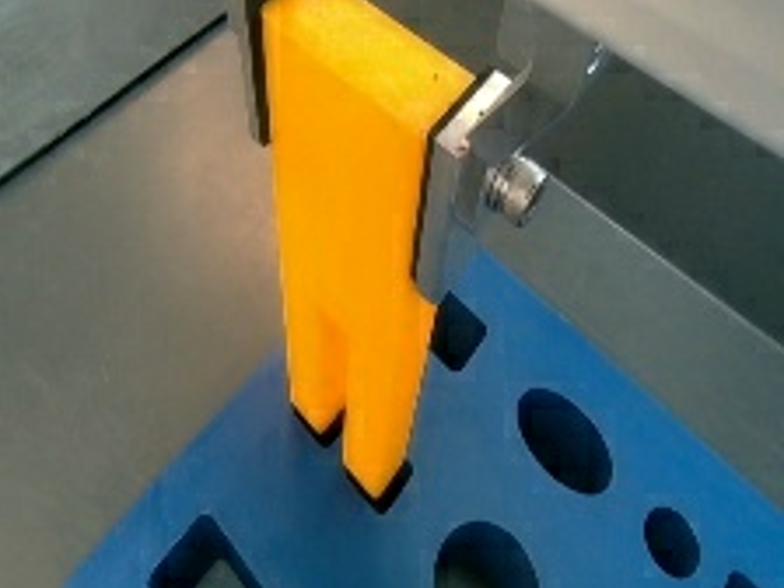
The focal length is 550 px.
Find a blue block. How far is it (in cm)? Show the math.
Position in the image: (635, 579)
Edge pixels: (141, 500), (761, 500)
Size in pixels = 761 − 141 = 620 px
True size ≈ 26.5 cm
Distance = focal length × true size ÷ size in pixels = 550 × 26.5 ÷ 620 = 23.5 cm
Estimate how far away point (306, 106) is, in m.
0.132
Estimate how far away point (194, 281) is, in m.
0.339
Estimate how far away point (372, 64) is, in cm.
11.8
